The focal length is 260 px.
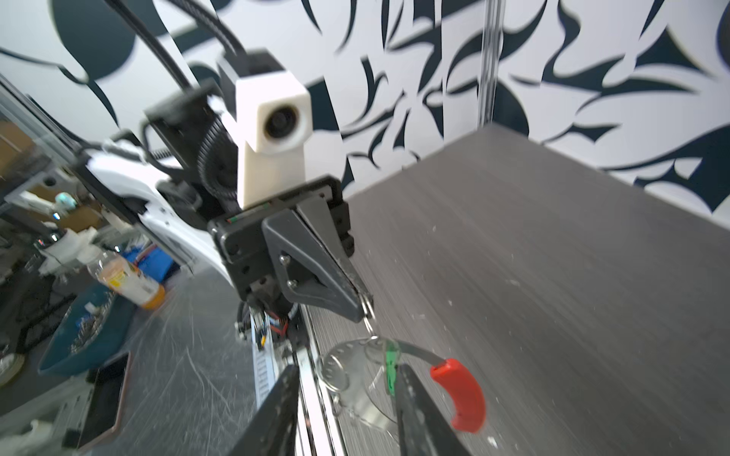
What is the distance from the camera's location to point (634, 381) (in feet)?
1.109

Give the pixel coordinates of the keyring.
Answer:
(341, 367)

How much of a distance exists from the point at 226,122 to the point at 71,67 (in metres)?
0.578

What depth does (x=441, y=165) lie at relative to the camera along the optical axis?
739 millimetres

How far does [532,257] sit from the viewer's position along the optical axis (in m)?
0.484

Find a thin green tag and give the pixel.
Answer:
(391, 361)

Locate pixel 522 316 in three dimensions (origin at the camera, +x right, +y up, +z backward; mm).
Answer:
(290, -134, -424)

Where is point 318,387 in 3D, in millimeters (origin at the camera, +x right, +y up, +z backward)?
(-52, -254, -442)

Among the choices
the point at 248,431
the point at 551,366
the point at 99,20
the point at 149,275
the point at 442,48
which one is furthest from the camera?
the point at 149,275

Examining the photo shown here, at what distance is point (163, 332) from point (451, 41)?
101.7 cm

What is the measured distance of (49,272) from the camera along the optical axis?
0.951 m

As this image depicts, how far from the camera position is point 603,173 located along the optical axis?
22.26 inches

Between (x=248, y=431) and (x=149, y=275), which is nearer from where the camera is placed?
(x=248, y=431)

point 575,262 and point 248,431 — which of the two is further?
point 575,262

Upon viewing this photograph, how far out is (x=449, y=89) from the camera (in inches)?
29.82

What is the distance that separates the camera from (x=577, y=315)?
1.323 feet

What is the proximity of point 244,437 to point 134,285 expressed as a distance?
778 millimetres

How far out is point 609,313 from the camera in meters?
0.394

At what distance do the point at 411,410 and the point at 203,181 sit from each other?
0.205 meters
